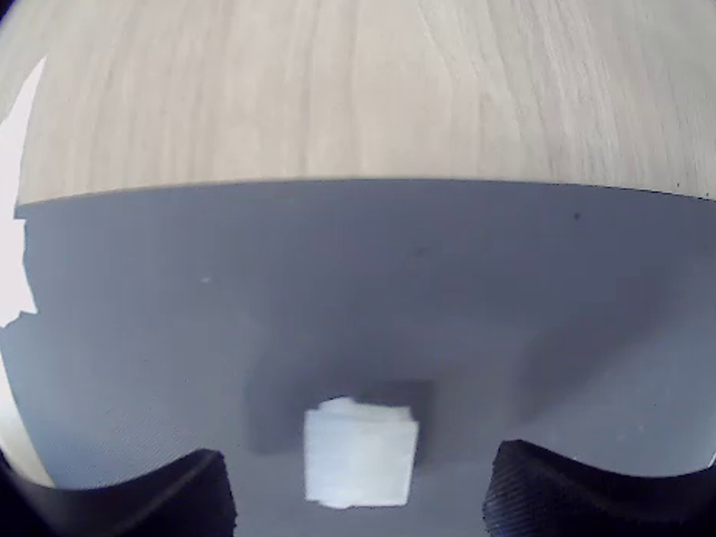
Q: distance between the terminal located at column 361, row 454 and pixel column 375, row 531?
Approx. 39 millimetres
What depth would a depth sensor at the camera report for pixel column 522, row 148?
Approx. 97 millimetres
Can you measure pixel column 667, row 173 to pixel column 482, row 338?
Approx. 85 millimetres
What distance is the terminal located at column 361, row 454 from the camera at?
Approx. 89 millimetres
What's the z-distance of pixel column 496, row 229 from the camera?
Approx. 98 millimetres
